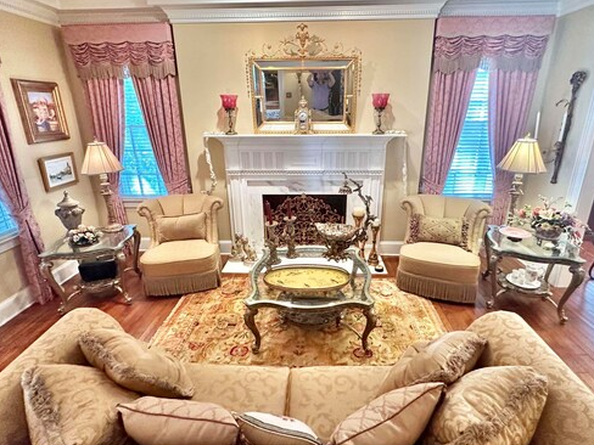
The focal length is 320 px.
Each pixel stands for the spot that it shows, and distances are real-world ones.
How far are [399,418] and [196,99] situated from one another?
11.8 ft

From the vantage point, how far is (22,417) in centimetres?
126

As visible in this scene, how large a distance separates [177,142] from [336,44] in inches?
83.4

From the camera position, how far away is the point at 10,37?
299cm

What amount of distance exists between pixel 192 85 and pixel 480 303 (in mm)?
3811

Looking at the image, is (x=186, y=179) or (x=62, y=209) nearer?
(x=62, y=209)

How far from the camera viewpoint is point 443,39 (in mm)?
3243

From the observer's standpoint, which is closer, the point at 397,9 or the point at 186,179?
the point at 397,9

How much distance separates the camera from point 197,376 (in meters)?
1.80

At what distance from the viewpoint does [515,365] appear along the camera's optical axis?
1.34 metres

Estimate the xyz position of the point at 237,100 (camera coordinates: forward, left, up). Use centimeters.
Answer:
(361, 66, 140)

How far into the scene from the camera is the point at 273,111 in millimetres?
3628

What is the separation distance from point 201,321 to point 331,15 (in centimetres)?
330

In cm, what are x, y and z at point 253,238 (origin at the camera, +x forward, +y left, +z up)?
(411, 53, -19)

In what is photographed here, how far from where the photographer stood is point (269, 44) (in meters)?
3.41

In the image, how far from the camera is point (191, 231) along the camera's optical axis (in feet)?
11.5

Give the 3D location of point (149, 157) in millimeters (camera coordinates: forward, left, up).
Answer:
(4085, 1854, 839)

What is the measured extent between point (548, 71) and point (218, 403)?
4.40 metres

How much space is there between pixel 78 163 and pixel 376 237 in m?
3.67

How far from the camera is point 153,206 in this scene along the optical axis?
3.57m
